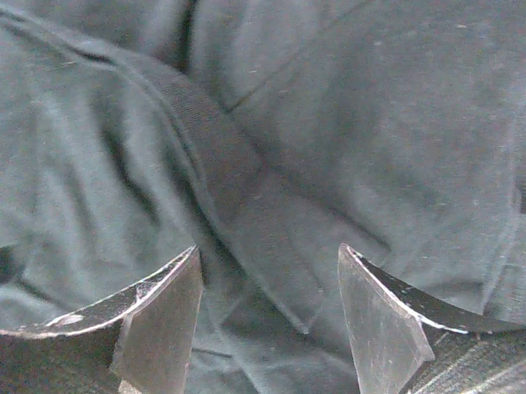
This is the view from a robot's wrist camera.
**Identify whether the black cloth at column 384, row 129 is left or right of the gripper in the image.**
right

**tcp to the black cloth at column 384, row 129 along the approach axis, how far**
about 6cm

